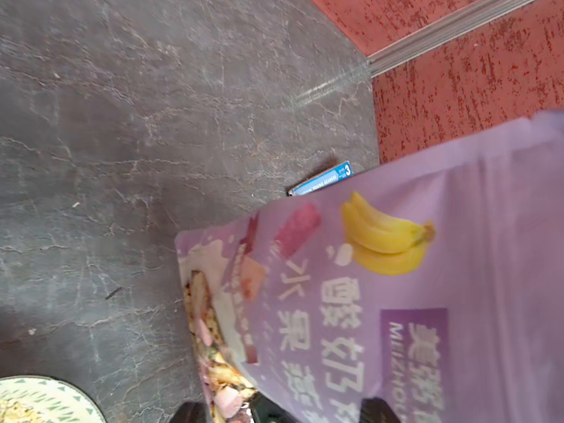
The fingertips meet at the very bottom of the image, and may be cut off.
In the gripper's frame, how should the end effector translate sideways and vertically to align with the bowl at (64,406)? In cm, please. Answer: It's 12.6 cm left and 10.2 cm down.
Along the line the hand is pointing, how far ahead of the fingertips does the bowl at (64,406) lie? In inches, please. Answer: About 3.1 in along the axis.
